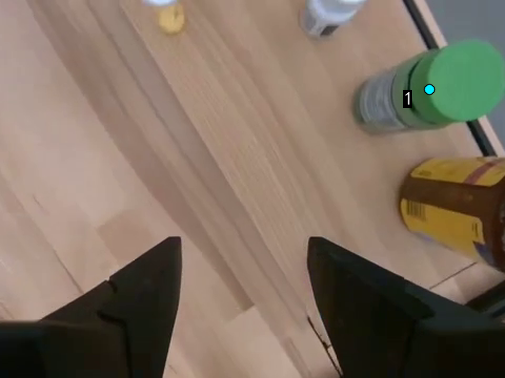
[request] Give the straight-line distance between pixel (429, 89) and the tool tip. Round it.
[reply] 16 cm.
